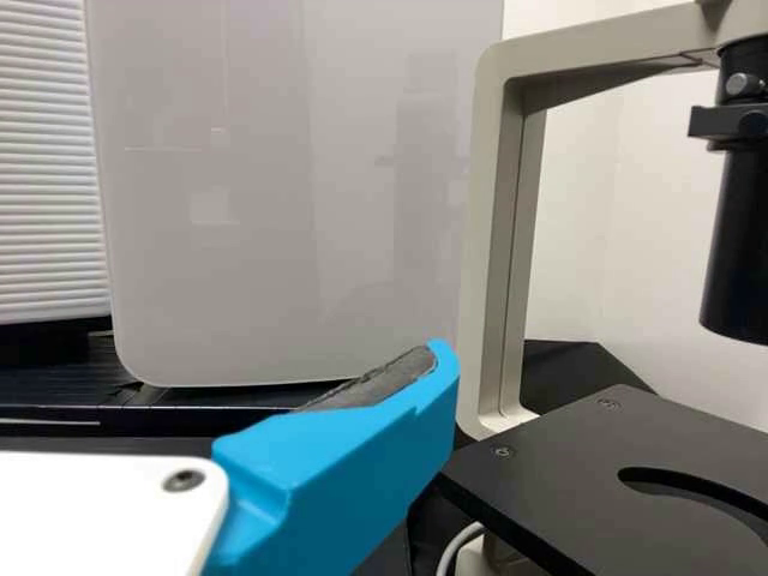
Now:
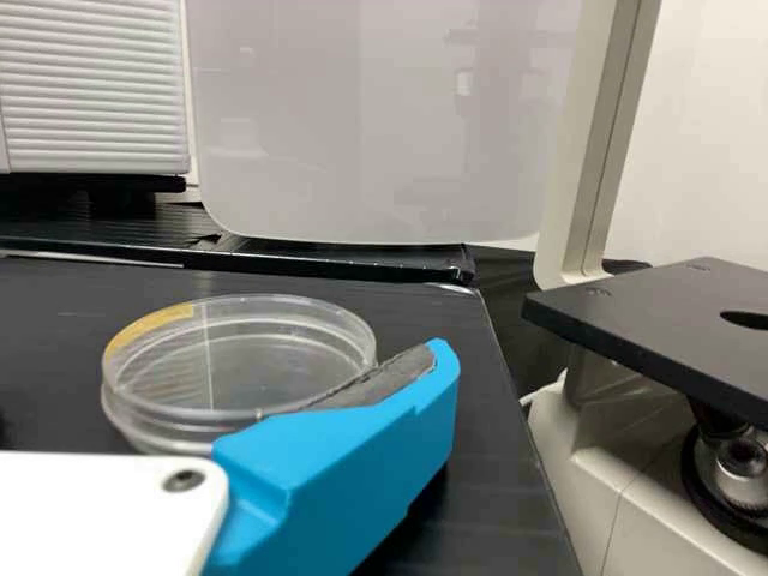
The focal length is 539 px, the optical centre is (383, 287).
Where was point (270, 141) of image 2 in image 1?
[189, 292]
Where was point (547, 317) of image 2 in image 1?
[451, 489]
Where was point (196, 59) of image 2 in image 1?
[110, 222]
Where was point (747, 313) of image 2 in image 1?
[645, 469]
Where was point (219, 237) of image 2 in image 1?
[142, 384]
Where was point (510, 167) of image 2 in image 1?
[429, 300]
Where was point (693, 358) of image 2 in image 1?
[580, 546]
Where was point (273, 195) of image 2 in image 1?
[194, 343]
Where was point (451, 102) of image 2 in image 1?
[367, 245]
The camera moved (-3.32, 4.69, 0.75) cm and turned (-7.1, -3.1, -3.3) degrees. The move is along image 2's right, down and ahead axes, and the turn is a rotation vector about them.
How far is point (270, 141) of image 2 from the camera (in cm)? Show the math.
In image 1: (189, 292)
Lens distortion: small
Without the rotation = (189, 292) rotated by (7.1, 3.1, 3.3) degrees = (222, 215)
Parallax in y = 215 − 141 = 74 px
Pixels from centre = 215 − 287 = -72 px
Depth = (focal length × move down − pixels from centre × move ahead) / parallax = (539 × 4.69 − (-72) × 0.75) / 74 = (2527.91 − (-54)) / 74 = 2581.91 / 74 = 34.9 cm
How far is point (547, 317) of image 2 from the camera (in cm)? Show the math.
In image 1: (451, 489)
Lens distortion: small
Without the rotation = (451, 489) rotated by (7.1, 3.1, 3.3) degrees = (468, 421)
Parallax in y = 421 − 317 = 104 px
Pixels from centre = 421 − 287 = 134 px
Depth = (focal length × move down − pixels from centre × move ahead) / parallax = (539 × 4.69 − 134 × 0.75) / 104 = (2527.91 − 100.5) / 104 = 2427.41 / 104 = 23.3 cm
